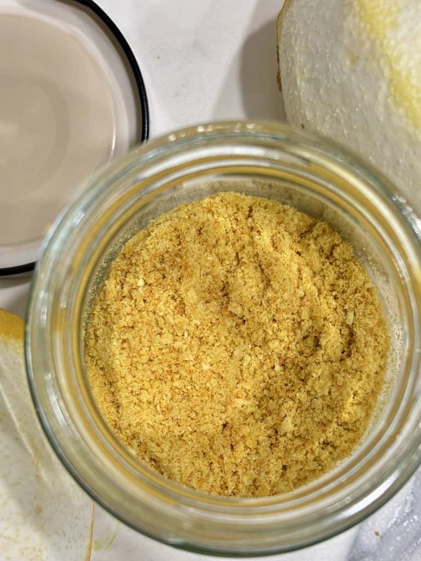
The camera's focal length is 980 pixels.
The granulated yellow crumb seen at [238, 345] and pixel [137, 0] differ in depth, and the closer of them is the granulated yellow crumb seen at [238, 345].
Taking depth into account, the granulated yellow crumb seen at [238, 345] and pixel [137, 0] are 114 mm apart.
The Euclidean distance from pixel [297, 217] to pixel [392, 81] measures 39 mm.
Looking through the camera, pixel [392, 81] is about 228 mm away.
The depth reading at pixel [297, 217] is 236 mm.
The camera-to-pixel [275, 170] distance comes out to 232 mm.
